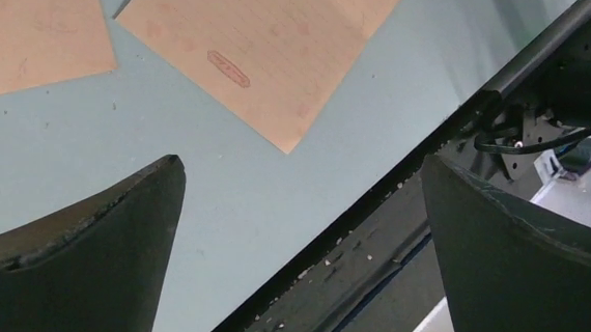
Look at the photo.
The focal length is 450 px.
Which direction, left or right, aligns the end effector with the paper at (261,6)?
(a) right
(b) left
b
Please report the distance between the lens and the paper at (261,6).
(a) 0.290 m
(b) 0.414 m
a
